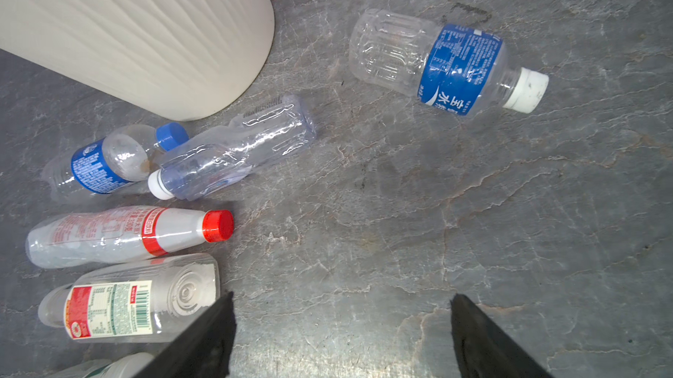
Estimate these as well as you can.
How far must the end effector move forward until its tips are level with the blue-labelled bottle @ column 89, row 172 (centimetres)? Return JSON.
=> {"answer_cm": 18.5}
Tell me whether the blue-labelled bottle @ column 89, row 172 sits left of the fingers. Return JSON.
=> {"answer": true}
